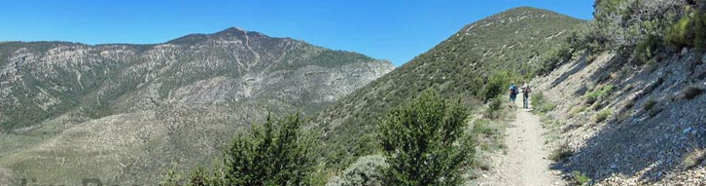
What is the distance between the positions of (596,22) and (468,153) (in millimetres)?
27855

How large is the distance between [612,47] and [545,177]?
54.4 feet

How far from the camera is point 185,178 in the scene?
11075 mm

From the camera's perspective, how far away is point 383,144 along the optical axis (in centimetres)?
987

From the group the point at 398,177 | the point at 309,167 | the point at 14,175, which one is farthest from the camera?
the point at 14,175

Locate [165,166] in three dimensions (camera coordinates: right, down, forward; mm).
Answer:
(-34136, 13281, 70403)

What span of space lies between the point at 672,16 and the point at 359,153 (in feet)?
57.8

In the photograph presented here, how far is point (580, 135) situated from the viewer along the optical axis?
14.3 meters

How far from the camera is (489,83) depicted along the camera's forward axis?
3420 centimetres

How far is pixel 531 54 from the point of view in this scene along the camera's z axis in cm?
4855

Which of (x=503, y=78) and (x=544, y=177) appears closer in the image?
(x=544, y=177)

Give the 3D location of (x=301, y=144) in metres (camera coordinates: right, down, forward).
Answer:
(-1.41, 1.42, 10.70)

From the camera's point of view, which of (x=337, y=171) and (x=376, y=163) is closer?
(x=376, y=163)

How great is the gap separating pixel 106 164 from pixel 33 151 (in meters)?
10.9

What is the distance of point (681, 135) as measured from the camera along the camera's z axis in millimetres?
9675

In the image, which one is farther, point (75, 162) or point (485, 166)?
point (75, 162)

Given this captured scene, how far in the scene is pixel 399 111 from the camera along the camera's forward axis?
34.1 feet

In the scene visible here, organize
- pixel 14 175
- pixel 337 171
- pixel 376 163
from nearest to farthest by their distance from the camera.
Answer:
1. pixel 376 163
2. pixel 337 171
3. pixel 14 175

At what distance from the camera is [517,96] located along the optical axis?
106ft

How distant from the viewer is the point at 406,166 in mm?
8968

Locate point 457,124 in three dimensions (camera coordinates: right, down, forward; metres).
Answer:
(2.97, 0.88, 11.11)

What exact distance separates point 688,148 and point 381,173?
22.9ft

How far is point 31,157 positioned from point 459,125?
217ft
